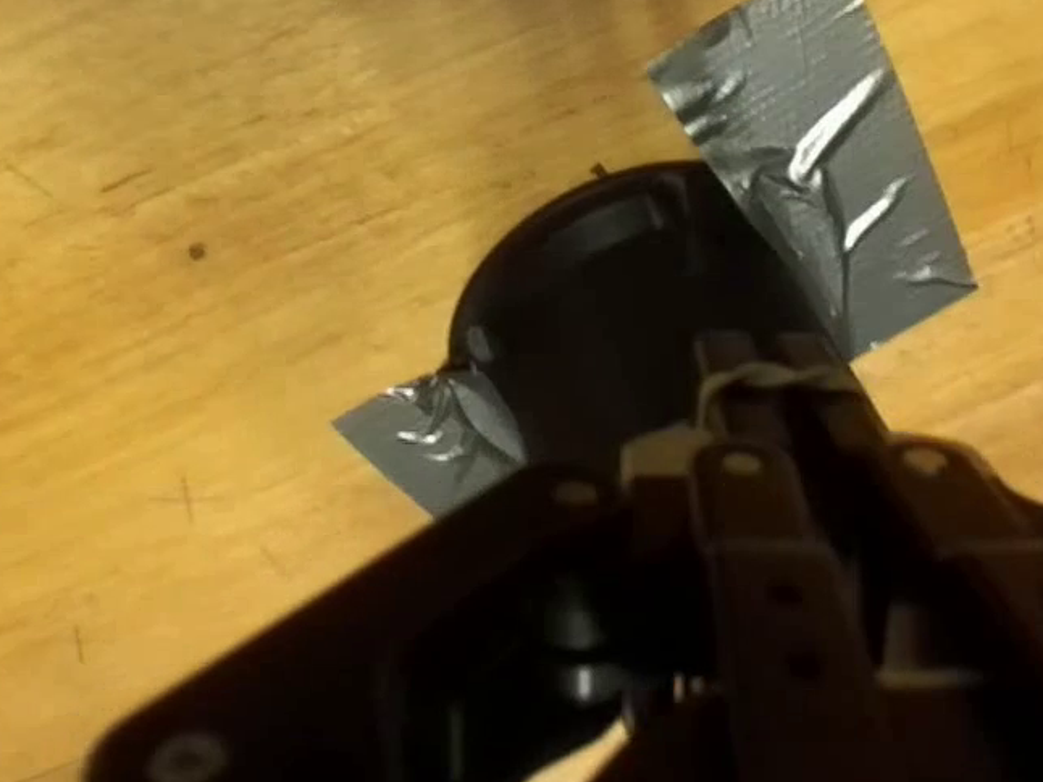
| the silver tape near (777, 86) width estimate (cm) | 4.5 |
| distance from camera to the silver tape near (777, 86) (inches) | 10.7 |
